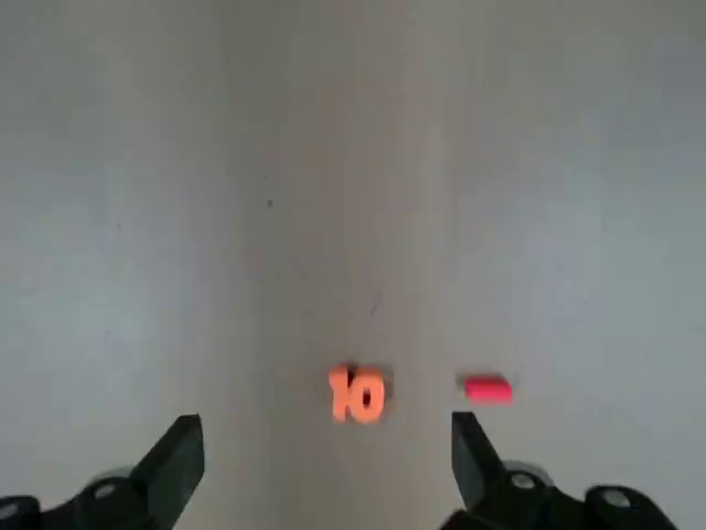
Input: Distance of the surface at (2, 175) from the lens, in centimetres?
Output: about 27.5cm
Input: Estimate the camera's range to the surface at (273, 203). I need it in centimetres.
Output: about 28.0cm
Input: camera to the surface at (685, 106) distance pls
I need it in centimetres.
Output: about 25.9cm
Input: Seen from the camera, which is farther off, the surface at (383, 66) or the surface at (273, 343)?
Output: the surface at (273, 343)
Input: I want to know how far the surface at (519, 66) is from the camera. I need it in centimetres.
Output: about 25.4cm
